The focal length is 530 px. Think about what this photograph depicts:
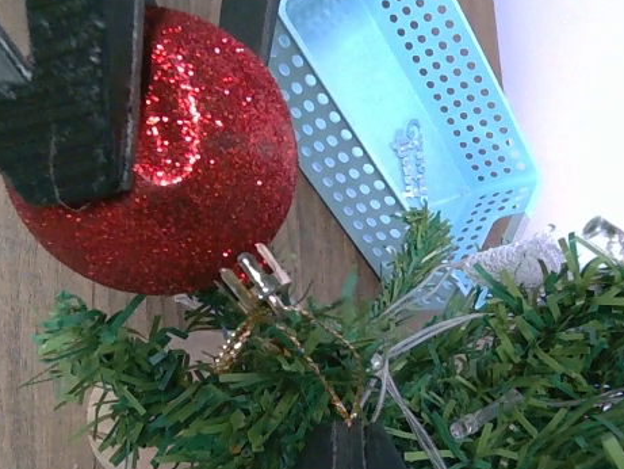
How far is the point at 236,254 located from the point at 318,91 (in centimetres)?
29.9

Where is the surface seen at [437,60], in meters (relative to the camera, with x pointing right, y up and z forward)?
(0.125, 0.171, 0.523)

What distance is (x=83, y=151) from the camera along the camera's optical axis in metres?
0.07

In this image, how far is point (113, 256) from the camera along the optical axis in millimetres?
82

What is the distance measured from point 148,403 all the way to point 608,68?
0.68m

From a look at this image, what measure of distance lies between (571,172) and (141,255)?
2.226 ft

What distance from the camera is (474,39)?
49.5cm

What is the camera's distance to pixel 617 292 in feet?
0.35

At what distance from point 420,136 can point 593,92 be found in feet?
0.85

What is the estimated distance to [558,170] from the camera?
66.8cm

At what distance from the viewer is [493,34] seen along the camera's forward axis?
0.71 m

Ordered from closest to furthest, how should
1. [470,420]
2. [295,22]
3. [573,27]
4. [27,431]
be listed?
1. [470,420]
2. [27,431]
3. [295,22]
4. [573,27]

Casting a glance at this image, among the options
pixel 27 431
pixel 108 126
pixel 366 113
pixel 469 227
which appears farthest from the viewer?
pixel 469 227

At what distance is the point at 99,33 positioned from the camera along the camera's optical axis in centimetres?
6.3

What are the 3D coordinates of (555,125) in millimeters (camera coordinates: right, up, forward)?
(316, 141, 675)

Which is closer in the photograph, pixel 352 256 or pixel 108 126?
pixel 108 126

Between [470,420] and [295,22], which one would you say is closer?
[470,420]

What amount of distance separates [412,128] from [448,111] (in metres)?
0.04

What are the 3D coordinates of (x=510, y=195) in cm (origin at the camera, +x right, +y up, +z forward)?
(20.9, 4.0, 54.7)

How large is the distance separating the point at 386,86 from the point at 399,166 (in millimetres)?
81

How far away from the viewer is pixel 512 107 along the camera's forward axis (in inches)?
28.46

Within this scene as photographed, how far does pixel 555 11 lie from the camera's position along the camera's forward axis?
0.68 meters

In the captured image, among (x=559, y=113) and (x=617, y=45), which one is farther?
(x=559, y=113)
